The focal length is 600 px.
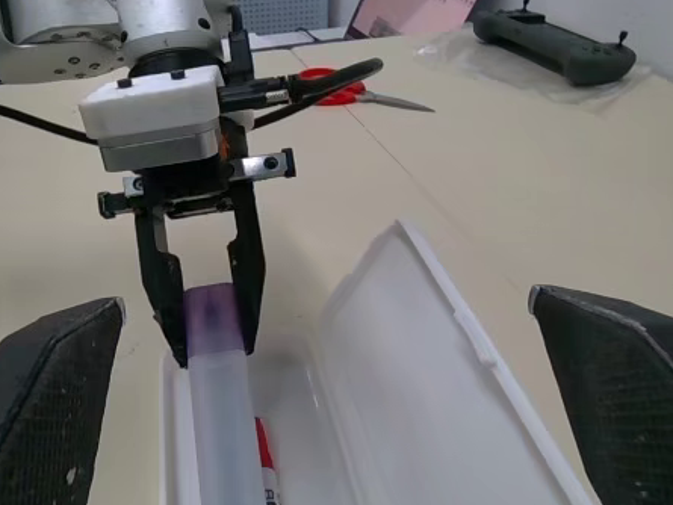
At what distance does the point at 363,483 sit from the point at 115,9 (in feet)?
0.82

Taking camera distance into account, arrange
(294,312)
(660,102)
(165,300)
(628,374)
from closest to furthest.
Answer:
(628,374) < (165,300) < (294,312) < (660,102)

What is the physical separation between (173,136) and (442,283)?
12.3cm

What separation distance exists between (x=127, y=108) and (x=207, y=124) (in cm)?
2.9

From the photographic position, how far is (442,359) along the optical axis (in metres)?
0.25

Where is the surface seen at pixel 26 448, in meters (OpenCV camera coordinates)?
(-0.034, 0.021, 0.062)

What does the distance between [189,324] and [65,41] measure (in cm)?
14.6

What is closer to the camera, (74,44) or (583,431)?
(583,431)

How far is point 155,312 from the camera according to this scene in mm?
262

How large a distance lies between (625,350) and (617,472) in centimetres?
1.7

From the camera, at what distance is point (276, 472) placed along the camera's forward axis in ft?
0.96

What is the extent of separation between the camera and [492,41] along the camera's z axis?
2.752 feet

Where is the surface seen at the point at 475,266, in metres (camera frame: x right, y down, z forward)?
(0.100, 0.011, 0.449)

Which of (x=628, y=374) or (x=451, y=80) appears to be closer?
(x=628, y=374)

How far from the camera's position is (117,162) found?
21.8 cm

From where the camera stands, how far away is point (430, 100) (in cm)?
69.1

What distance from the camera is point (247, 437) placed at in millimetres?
240

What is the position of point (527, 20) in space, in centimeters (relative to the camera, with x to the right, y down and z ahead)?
(26.6, -32.7, 86.5)

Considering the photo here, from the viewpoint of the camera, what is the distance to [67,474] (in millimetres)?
72

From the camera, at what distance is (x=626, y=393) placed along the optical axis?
81mm

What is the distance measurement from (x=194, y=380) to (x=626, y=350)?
20.0cm

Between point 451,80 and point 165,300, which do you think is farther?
point 451,80

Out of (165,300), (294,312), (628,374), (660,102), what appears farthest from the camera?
(660,102)
